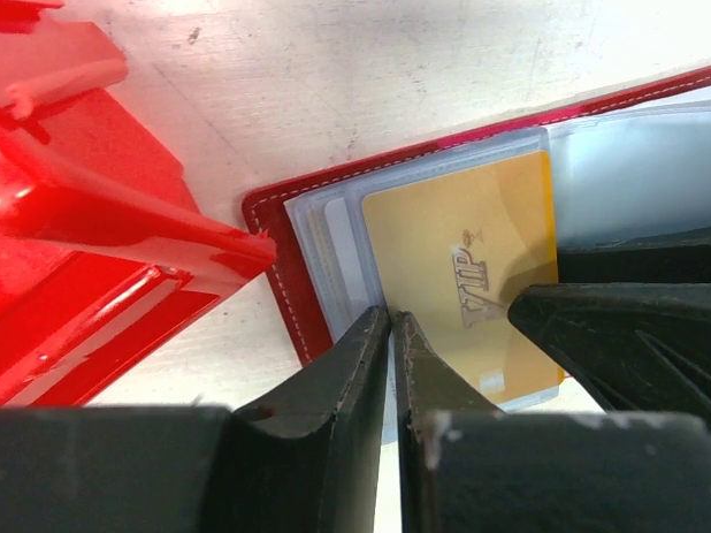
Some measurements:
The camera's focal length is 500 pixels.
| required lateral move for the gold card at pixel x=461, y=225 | Right |
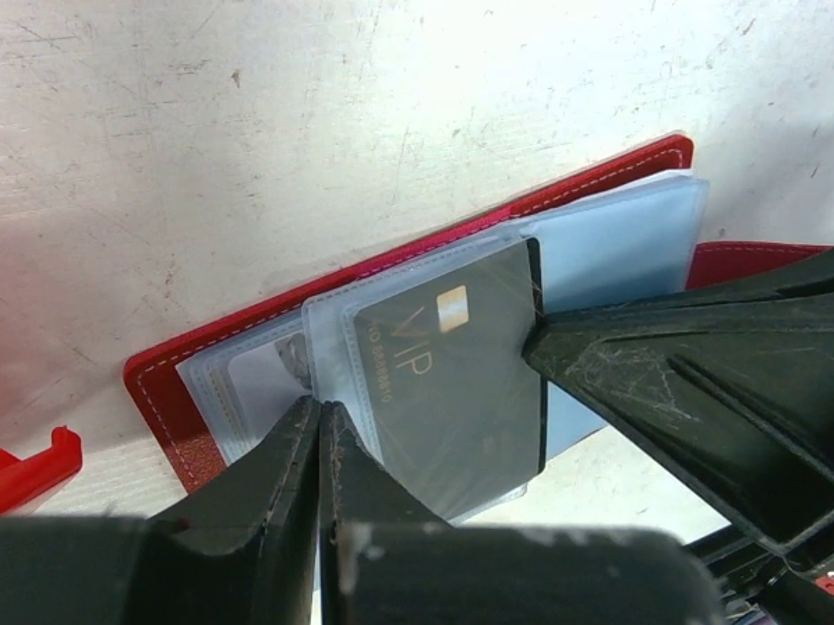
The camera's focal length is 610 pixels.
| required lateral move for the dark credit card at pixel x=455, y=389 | Right |
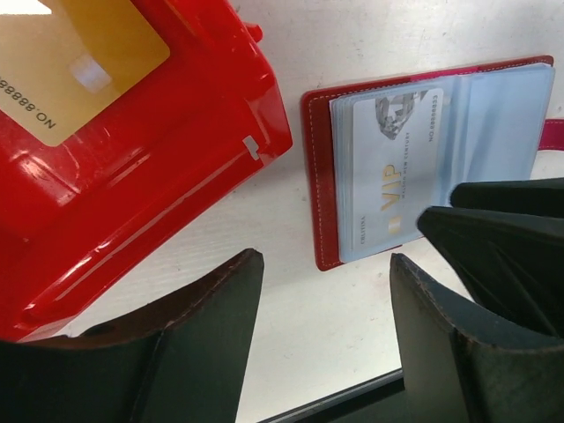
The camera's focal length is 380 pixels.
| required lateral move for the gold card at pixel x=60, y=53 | Left |
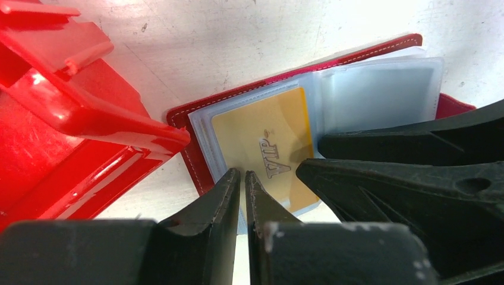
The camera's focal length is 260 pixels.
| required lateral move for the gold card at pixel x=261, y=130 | Right |
